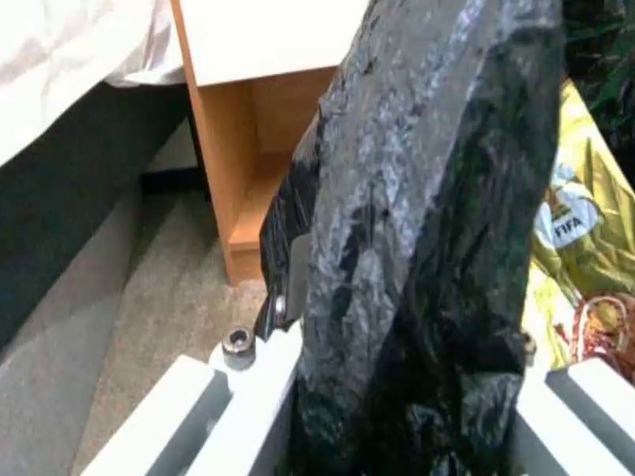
- farther one between the spot at 390,253 and the spot at 8,175: the spot at 8,175
- the spot at 153,301 or the spot at 152,32 farther away: the spot at 153,301
- depth separation the spot at 622,127 to the spot at 177,88: 55.4 centimetres
